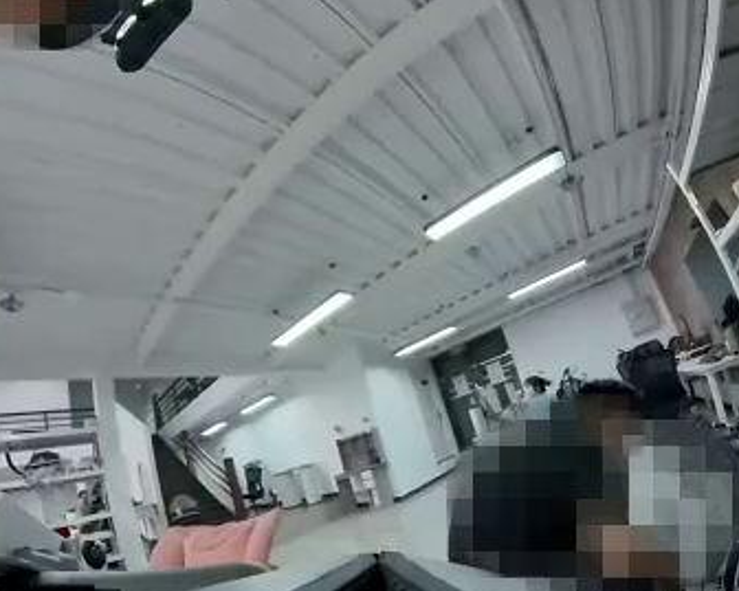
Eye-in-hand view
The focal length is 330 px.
larger camera distance the surface at [240, 442] or the surface at [531, 209]:
The surface at [240, 442].
larger camera distance the surface at [456, 286] or the surface at [113, 418]:
The surface at [456, 286].
larger camera distance the surface at [493, 187] or the surface at [645, 269]:
The surface at [645, 269].
depth to the surface at [137, 433]:
4.7 m.
Euclidean the surface at [531, 209]–the surface at [456, 286]:
1.8 m.
Euclidean the surface at [137, 433]–the surface at [493, 187]:
6.3 m.
